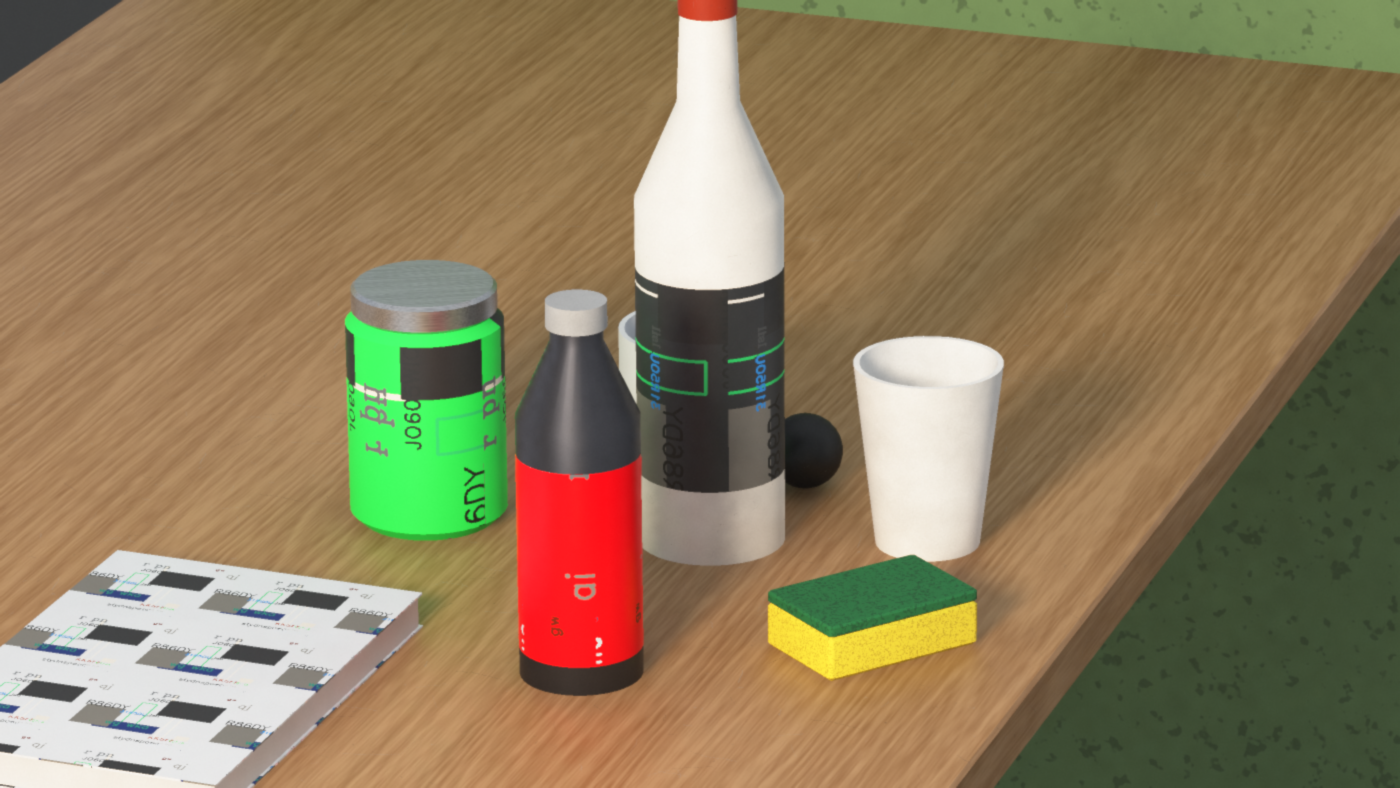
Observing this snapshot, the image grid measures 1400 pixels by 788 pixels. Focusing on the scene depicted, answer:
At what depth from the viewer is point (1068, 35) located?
4.110 metres

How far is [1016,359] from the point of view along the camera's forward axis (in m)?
3.570

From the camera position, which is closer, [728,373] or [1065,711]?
[728,373]

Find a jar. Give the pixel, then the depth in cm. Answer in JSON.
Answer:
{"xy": [426, 400], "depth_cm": 329.4}

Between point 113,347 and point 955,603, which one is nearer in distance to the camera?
point 955,603

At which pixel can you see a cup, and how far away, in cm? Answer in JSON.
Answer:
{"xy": [928, 441], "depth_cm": 326.4}

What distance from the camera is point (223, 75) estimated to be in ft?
13.307

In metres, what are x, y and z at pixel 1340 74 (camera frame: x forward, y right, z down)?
(4.041, 0.402, -0.200)

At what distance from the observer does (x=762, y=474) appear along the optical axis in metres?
3.286

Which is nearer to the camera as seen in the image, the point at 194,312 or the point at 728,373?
the point at 728,373

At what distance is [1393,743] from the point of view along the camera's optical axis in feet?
13.785

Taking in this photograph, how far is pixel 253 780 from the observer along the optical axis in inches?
119.86

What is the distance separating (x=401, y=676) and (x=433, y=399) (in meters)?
0.189

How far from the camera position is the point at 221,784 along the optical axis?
300.9 cm

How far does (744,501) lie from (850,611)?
0.145 meters

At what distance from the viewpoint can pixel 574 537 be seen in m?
3.109

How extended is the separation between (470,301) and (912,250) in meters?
0.511

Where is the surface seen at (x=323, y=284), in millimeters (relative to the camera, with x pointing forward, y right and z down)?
(3693, -216, -63)

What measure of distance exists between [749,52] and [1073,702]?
1.662 ft
